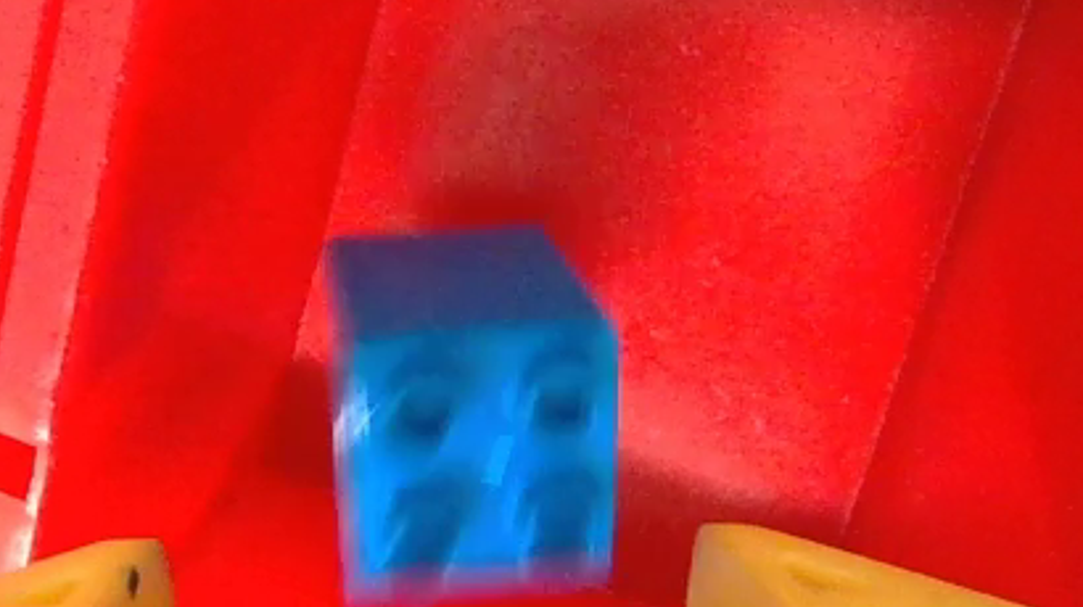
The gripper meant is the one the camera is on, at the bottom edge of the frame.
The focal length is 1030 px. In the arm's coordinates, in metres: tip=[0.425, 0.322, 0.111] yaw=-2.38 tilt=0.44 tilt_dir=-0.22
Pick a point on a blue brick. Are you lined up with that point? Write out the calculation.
Blue brick: pixel (471, 405)
Spot straight below the gripper: (502, 460)
Error right in the image ≈ -0.003 m
Error up in the image ≈ 0.007 m
Image right, in the arm's axes = (cos(yaw), sin(yaw)) = (cos(-2.38), sin(-2.38)) = (-0.724, -0.690)
Image up, in the arm's axes = (-sin(yaw), cos(yaw)) = (0.690, -0.724)
Move = error right * image right + error up * image up = -0.003 * (-0.724, -0.690) + 0.007 * (0.690, -0.724) = (0.007, -0.003) m
Target = tip + move = (0.425, 0.322) + (0.007, -0.003) = (0.432, 0.319) m
Distance to move = sqrt(0.007^2 + (-0.003)^2) = 0.008 m
Lined up (within 0.02 m)? 0.008 < 0.02, so yes
